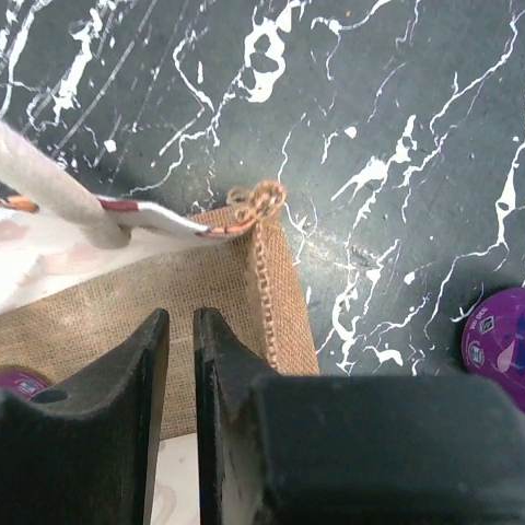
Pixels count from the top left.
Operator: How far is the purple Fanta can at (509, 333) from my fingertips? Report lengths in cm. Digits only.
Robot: 17.0
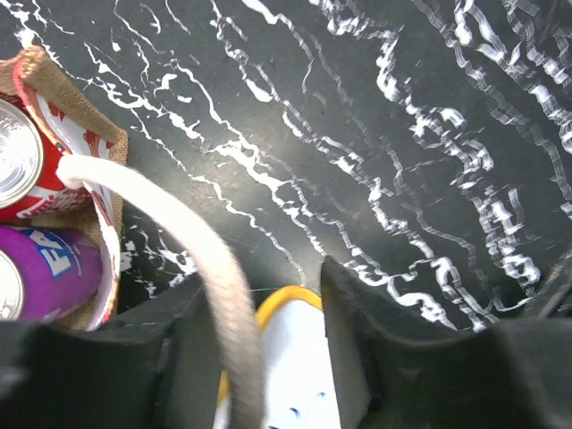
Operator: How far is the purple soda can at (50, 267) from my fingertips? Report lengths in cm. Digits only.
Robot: 12.3
